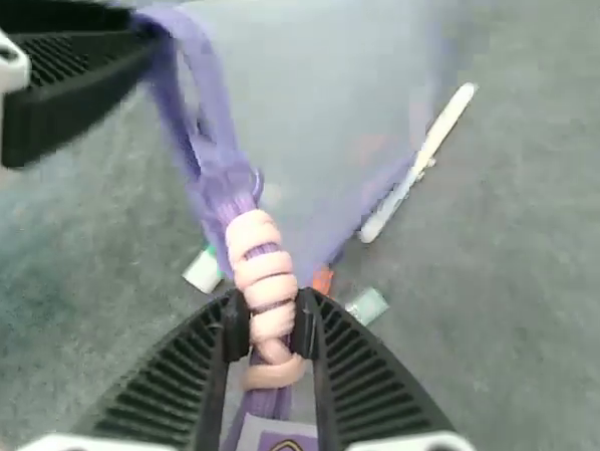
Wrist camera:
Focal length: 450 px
The picture puts the white pen at column 417, row 161 at a depth of 34 cm.
In the real scene, the white pen at column 417, row 161 and pixel column 129, row 187 are separated by 21 cm, point to point.
Given pixel column 489, row 18 and pixel column 129, row 187, the farther one from the lens is pixel column 489, row 18.
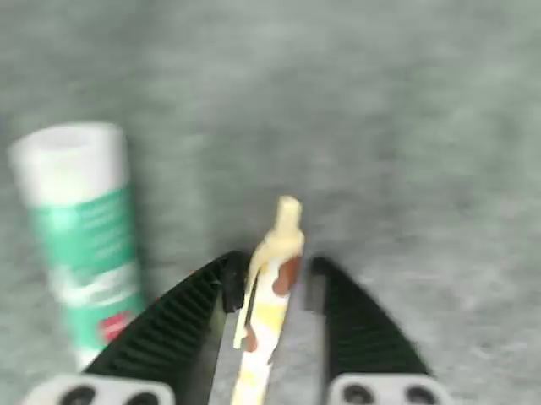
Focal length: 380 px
The picture puts the glue stick at column 80, row 227 at a depth of 9 cm.
In the real scene, pixel column 456, row 148 and the glue stick at column 80, row 227 are separated by 9 cm, point to point.
